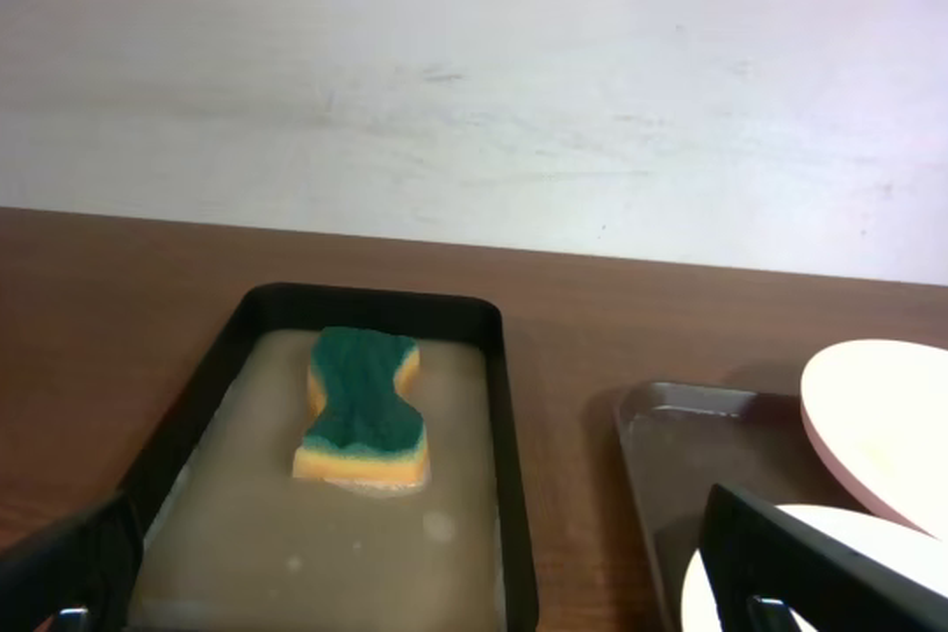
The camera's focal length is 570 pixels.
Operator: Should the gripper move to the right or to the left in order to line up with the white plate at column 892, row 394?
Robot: right
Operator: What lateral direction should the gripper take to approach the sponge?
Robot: left
